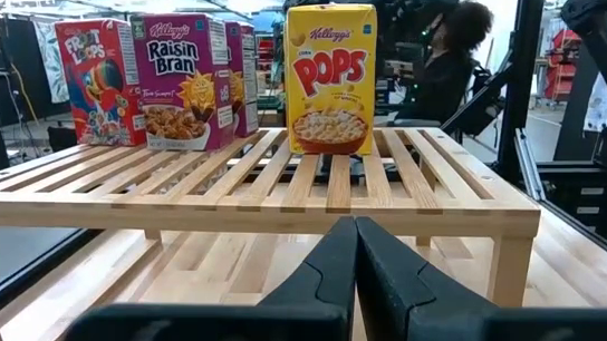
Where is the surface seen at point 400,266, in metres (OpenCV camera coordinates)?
(0.019, 0.019, 0.071)

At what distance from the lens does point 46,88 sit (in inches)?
178.73

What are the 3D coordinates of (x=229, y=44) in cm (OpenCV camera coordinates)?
(-7.7, -13.2, 38.1)

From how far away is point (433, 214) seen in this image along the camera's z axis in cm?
21.0

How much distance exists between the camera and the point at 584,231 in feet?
1.721

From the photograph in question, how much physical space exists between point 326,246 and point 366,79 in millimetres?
246

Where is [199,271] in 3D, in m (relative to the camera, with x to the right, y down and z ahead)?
(-0.132, 0.129, 0.468)

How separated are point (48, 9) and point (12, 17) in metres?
0.379

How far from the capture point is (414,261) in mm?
74

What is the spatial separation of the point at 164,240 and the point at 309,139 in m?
0.342

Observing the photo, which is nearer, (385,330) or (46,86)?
(385,330)

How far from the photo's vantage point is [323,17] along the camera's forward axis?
0.949 feet

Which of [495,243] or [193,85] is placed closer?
[495,243]

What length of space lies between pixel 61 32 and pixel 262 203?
29.0 centimetres

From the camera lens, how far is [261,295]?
41.3 centimetres

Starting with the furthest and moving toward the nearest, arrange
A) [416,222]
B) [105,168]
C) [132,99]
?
1. [132,99]
2. [105,168]
3. [416,222]

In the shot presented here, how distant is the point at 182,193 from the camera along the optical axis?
24.7 cm

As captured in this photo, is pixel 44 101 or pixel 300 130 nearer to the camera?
pixel 300 130

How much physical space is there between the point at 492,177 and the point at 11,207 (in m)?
0.331

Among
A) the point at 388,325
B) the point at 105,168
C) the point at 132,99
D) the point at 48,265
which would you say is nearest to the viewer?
the point at 388,325

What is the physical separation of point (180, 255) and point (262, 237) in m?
0.118

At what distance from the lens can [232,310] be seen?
0.036m

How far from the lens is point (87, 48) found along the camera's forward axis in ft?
1.173
